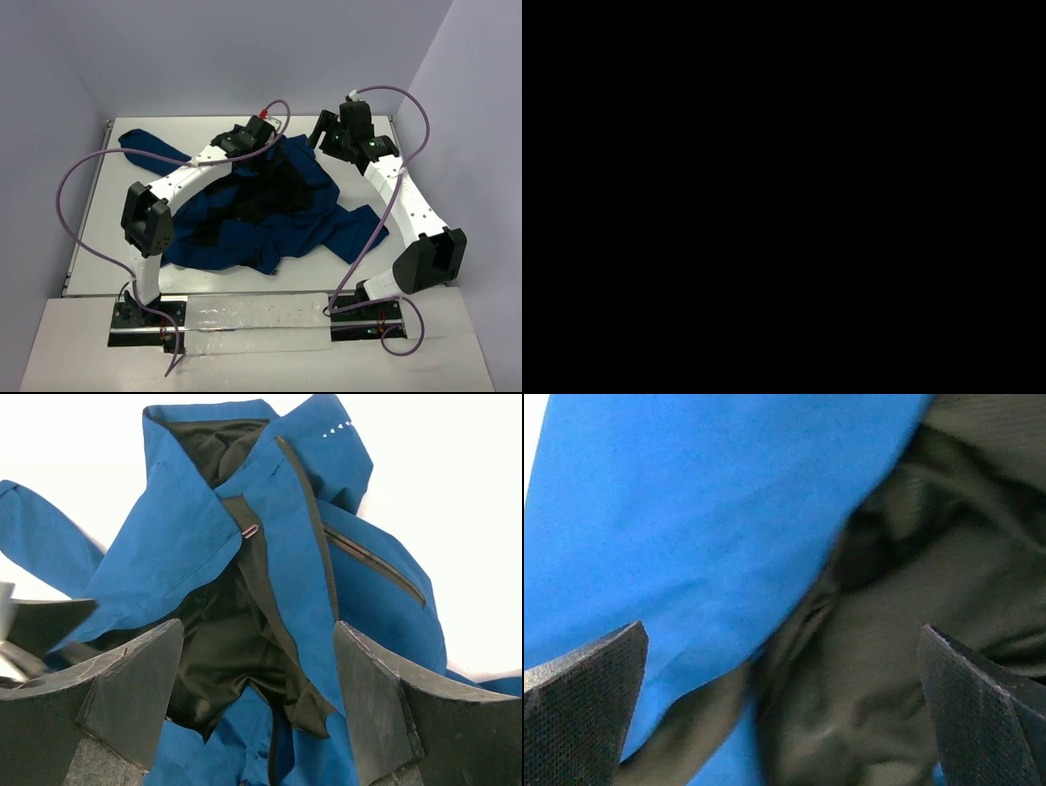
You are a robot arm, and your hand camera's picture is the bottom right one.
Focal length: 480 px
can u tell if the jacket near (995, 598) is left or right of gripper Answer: Right.
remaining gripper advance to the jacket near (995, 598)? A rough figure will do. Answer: About 66 millimeters.
